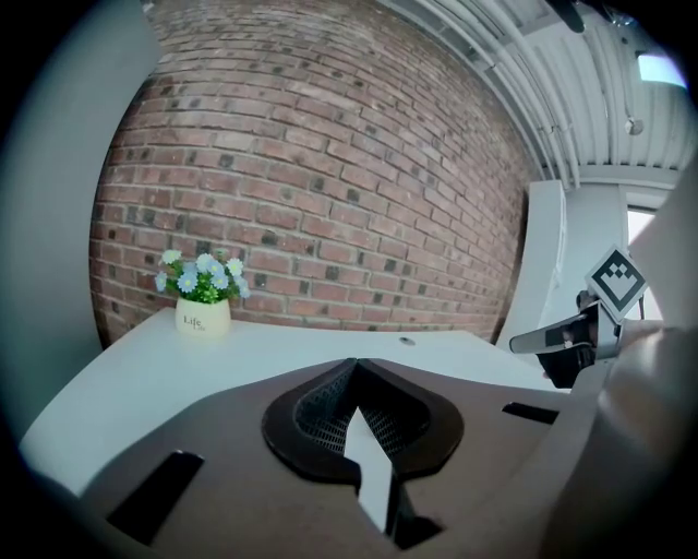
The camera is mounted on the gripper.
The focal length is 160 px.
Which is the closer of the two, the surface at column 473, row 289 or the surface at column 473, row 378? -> surface at column 473, row 378
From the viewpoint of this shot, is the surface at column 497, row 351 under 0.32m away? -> no
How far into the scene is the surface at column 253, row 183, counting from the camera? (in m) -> 0.353
